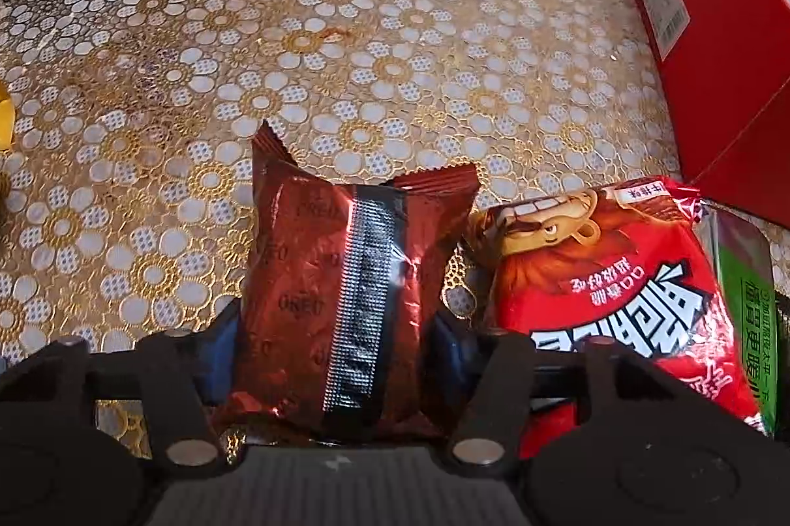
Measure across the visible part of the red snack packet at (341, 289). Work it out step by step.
Physical size ≈ 5.1 cm
Edge pixels: (246, 276), (438, 303)
Size in the image = √((438 - 246)² + (303 - 276)²) = 194 px
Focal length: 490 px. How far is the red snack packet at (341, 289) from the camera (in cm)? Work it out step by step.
Distance from the camera = focal length × physical size / size in the image = 490 × 5.1 / 194 = 12.9 cm
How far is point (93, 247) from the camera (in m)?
0.176
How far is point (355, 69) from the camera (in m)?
0.232
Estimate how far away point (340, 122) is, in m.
0.214
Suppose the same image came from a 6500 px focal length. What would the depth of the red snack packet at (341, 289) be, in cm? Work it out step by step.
Distance from the camera = focal length × physical size / size in the image = 6500 × 5.1 / 194 = 170.9 cm
